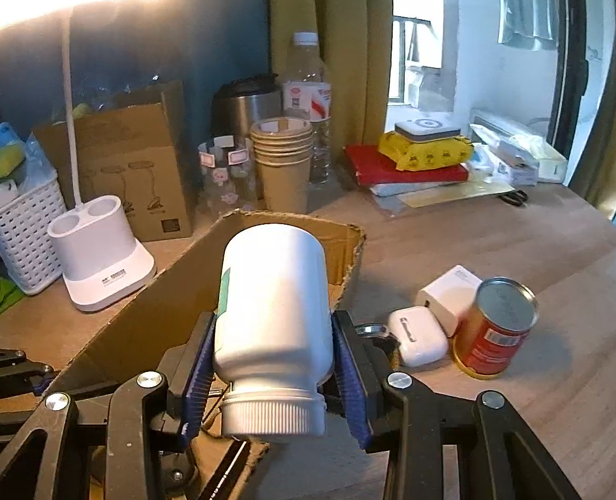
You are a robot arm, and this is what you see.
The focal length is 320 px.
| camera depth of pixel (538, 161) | 17.6 inches |
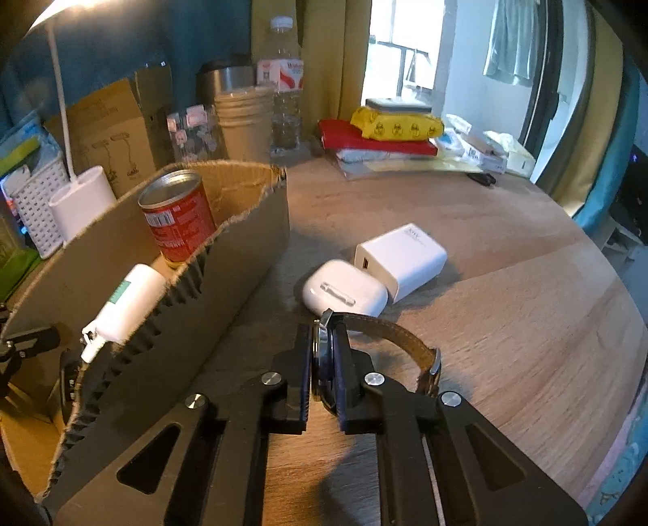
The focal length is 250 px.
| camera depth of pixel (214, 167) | 7.3 inches |
